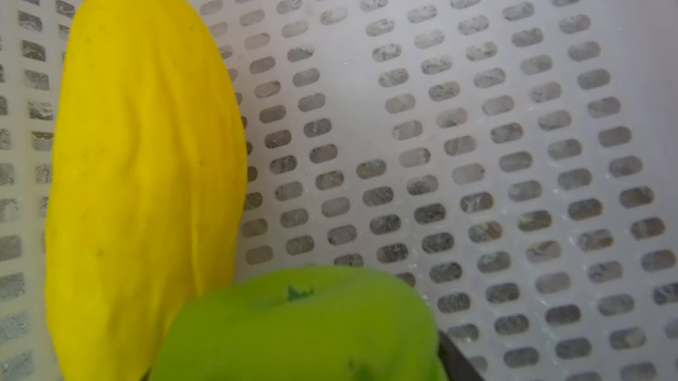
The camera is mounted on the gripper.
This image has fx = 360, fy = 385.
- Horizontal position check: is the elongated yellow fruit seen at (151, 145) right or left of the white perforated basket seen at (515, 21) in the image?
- Left
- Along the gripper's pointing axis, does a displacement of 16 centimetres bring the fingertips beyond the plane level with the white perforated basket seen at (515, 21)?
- Yes
